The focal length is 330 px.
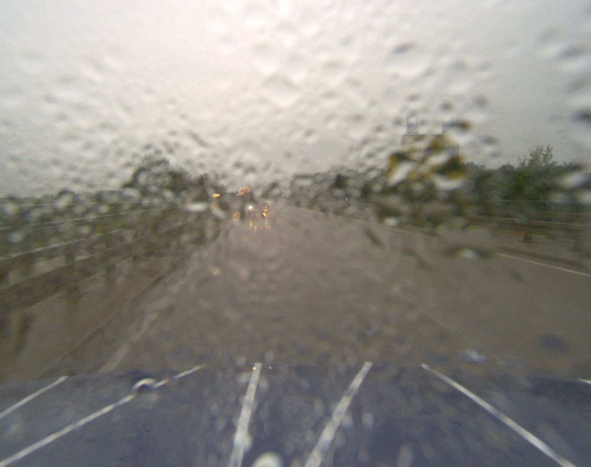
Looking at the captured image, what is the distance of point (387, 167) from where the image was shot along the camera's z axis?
17.7m

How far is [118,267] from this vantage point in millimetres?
5606

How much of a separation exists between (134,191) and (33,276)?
28089mm

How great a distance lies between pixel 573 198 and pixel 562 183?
1.37m

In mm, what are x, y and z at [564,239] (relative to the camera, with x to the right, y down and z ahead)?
(5918, 85, 8036)

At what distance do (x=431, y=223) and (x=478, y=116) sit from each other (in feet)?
23.4

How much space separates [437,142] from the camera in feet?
56.6

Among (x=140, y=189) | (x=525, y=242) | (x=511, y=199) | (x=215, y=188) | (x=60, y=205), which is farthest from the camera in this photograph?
(x=215, y=188)

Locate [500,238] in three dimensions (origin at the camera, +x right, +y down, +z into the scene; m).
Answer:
(6.37, 0.08, 11.17)

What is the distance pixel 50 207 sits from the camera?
1441 centimetres

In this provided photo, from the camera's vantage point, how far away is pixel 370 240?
1228 cm

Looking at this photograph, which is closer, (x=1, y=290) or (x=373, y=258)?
(x=1, y=290)

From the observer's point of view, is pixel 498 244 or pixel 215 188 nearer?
pixel 498 244

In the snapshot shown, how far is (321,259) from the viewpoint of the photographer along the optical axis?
878 cm

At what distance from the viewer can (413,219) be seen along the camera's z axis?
1467 cm

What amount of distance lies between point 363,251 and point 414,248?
61.7 inches

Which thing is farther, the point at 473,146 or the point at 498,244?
the point at 473,146

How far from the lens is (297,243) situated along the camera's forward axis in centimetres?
1183

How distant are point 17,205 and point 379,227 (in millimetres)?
16896

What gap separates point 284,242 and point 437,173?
32.9 feet

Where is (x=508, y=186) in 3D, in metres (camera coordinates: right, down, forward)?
(11.89, -2.75, 19.73)

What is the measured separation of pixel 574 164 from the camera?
19535mm

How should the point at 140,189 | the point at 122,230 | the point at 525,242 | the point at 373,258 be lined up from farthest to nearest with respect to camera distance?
1. the point at 140,189
2. the point at 122,230
3. the point at 525,242
4. the point at 373,258
